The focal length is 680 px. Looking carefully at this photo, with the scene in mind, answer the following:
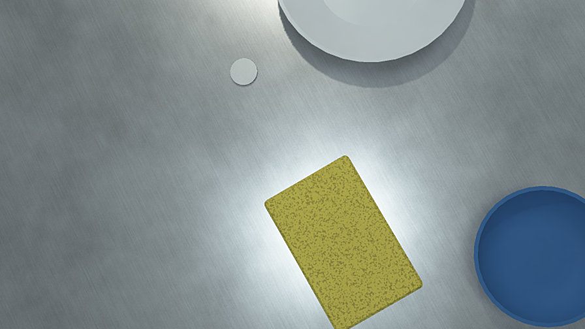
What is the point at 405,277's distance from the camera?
1.624 feet

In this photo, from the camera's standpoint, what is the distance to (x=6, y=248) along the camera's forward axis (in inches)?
21.73

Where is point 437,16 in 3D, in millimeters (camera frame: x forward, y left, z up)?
(523, -111, 113)

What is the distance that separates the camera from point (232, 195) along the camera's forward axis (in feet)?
1.775

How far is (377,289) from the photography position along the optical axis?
1.627 ft

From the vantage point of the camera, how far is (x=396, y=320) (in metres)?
0.522

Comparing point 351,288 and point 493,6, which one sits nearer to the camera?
point 351,288

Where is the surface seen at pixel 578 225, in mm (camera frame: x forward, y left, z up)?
(510, -213, -46)

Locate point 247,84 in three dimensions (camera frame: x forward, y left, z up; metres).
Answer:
(0.546, 0.036, 0.064)

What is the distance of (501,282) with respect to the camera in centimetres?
51.2

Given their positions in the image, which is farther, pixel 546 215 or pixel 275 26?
pixel 275 26

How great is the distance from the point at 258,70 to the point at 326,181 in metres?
0.111

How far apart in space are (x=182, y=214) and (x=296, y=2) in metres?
0.190

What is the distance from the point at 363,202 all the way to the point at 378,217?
0.015 metres

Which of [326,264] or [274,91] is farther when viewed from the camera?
[274,91]

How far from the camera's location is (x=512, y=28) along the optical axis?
0.535 m

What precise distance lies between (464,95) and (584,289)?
0.170m

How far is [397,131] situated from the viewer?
21.06 inches

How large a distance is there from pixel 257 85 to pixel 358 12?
0.099 m

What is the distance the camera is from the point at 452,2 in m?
0.520

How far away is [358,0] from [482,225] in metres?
0.200
